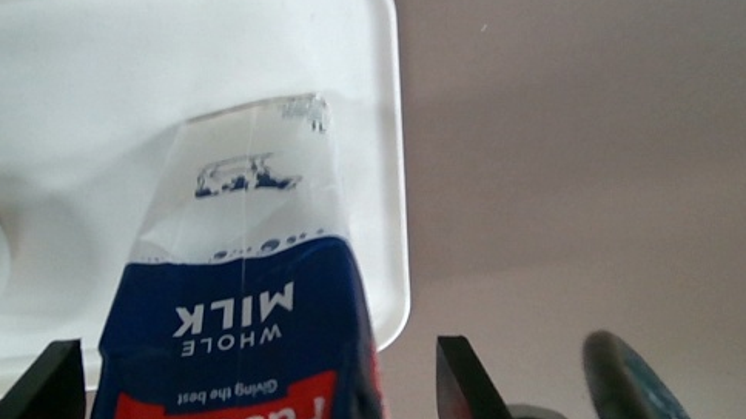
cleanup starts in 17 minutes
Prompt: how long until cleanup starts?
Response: 17 minutes

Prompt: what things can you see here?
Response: milk carton, white tray, dark gripper fingers

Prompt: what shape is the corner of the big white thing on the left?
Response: its corner is smoothly rounded.

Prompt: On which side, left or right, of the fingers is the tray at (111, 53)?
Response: Left

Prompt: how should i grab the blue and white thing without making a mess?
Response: gently, without squeezing its sides

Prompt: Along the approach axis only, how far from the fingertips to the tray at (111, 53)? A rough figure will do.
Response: Around 11 centimeters

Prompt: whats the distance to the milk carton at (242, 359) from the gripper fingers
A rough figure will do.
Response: Around 3 centimeters

